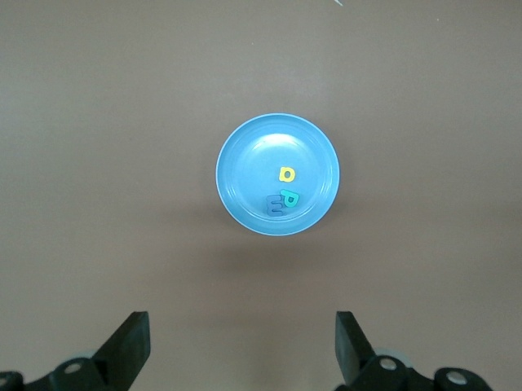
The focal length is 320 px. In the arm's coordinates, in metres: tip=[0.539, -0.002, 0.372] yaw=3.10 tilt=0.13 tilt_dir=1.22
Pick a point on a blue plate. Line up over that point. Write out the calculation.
Blue plate: at (252, 158)
Spot straight below the gripper: (266, 188)
Error right in the image: about -0.022 m
Error up in the image: about 0.050 m
Image right, in the arm's axes = (cos(yaw), sin(yaw)) = (cos(3.10), sin(3.10)) = (-0.999, 0.042)
Image up, in the arm's axes = (-sin(yaw), cos(yaw)) = (-0.042, -0.999)
Move = error right * image right + error up * image up = -0.022 * (-0.999, 0.042) + 0.050 * (-0.042, -0.999) = (0.020, -0.051) m
New position = tip + move = (0.539, -0.002) + (0.020, -0.051) = (0.559, -0.053) m
Distance to move = sqrt(0.020^2 + (-0.051)^2) = 0.055 m
Lined up before the move (within 0.02 m)? 0.055 >= 0.02, so no
